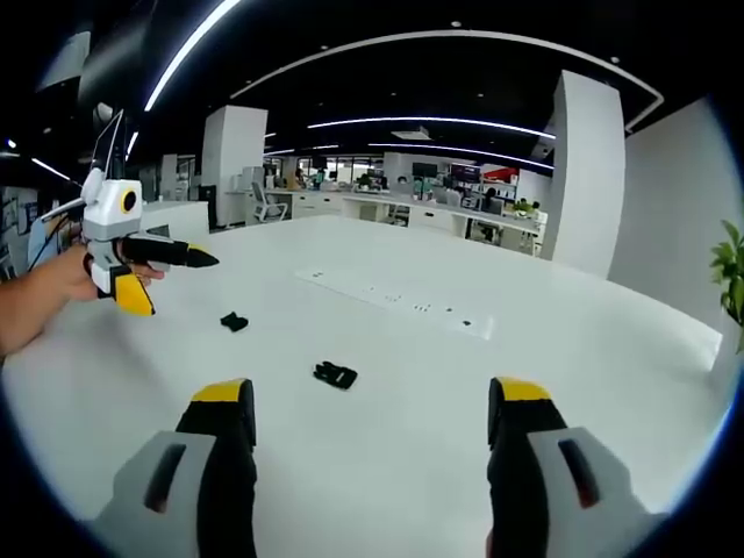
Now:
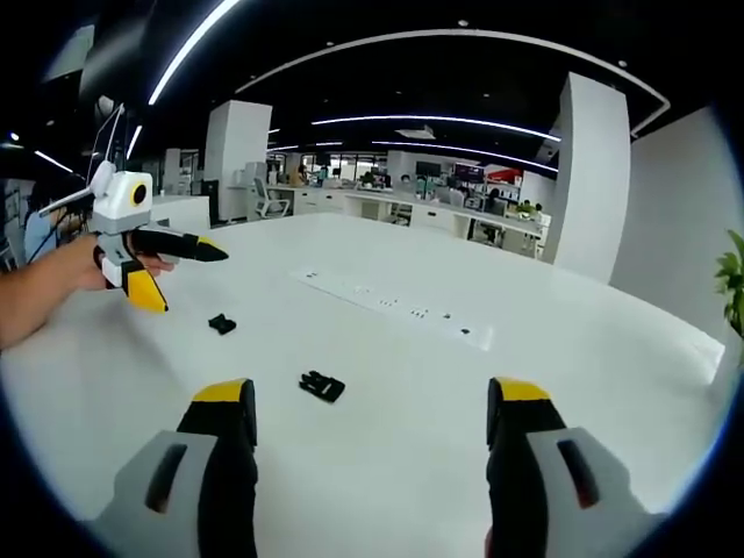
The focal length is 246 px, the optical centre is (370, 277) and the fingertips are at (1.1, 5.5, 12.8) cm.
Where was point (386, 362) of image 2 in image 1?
[393, 353]
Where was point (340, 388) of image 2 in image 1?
[351, 378]
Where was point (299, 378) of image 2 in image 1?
[313, 368]
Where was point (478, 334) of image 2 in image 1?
[479, 325]
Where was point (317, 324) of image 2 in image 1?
[326, 320]
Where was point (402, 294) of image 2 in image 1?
[405, 291]
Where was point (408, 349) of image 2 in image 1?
[414, 341]
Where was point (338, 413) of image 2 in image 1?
[340, 411]
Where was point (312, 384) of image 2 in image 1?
[326, 373]
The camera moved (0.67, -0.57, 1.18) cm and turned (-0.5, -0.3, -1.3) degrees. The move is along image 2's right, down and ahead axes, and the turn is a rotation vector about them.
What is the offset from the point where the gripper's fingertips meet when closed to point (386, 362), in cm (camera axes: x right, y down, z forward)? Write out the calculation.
In image 1: (393, 353)
Lens distortion: small
Without the rotation = (393, 353) rotated by (0.5, 0.3, 1.3) degrees = (393, 351)
Disparity in y = 351 - 362 = -11 px
Pixels from centre = 351 - 277 = 74 px
Depth = (focal length * move down - pixels from centre * move ahead) / disparity = (246 * (-0.57) - 74 * 1.18) / (-11) = (-140.22 - 87.32) / (-11) = -227.54 / (-11) = 20.7 cm
Right of the camera ≈ 1.4 cm
Down from the camera ≈ 7.4 cm
Offset = (right, down, depth) - fingertips = (1.4, 7.4, 20.7) - (1.1, 5.5, 12.8) = (0.3, 1.9, 7.9) cm
Between the fingers? no
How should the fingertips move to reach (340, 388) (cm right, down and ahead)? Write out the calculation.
In image 1: (351, 378)
Lens distortion: too large to triangulate
Estimated depth ≈ 16.4 cm
Right of the camera ≈ -2.2 cm
Down from the camera ≈ 8.1 cm
Offset = (right, down, depth) - fingertips = (-2.2, 8.1, 16.4) - (1.1, 5.5, 12.8) = (-3.3, 2.6, 3.6) cm
Between the fingers? no
